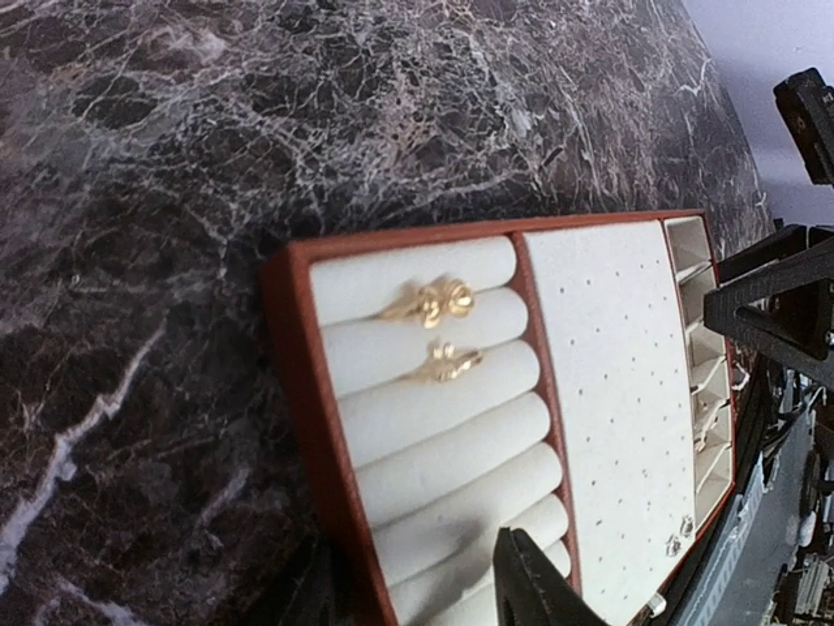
[request] Is the tool tip left of the tiny stud seen at (684, 526)? (Y/N)
[reply] Y
[request] After going 0.081 metres forward, am I still short of the tiny stud seen at (684, 526)? (Y/N)
[reply] N
[request] For the tiny stud seen at (684, 526), give the up-or-down offset from the gripper's boresight in the wrist image.
[reply] down 0.058 metres
